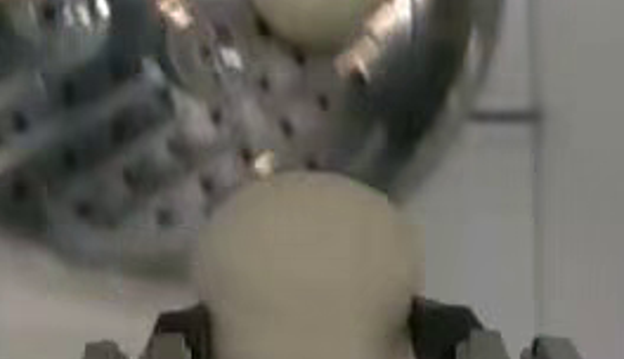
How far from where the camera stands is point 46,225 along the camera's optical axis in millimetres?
326

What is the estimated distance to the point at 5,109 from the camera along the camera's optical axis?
0.324 m

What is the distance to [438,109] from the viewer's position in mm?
348

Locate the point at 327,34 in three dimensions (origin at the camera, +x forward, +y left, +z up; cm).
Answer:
(36.1, -0.7, 6.8)

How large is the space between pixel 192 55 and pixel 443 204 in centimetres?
27.5

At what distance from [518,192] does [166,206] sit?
339 mm

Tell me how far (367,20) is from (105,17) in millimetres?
121

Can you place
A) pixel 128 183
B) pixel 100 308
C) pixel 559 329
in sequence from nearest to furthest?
pixel 100 308
pixel 128 183
pixel 559 329

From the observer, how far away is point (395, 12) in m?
0.383

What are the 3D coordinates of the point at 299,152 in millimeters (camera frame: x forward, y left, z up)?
(376, 7, 13)

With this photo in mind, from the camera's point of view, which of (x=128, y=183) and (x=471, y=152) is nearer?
(x=128, y=183)

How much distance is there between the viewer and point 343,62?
1.266ft

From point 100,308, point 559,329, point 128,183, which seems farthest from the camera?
point 559,329

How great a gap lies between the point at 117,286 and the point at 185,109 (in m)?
0.105

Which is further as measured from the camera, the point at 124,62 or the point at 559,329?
the point at 559,329

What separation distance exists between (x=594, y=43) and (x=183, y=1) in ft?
1.150

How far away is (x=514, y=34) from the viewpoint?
62.9cm

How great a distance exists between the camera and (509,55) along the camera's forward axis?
2.044 ft

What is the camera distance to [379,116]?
377mm

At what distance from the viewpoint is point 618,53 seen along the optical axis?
22.12 inches

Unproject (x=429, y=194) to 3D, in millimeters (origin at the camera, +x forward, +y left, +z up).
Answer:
(575, -85, -11)

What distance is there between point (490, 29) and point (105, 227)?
0.191m

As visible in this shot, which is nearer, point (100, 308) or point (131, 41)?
point (100, 308)
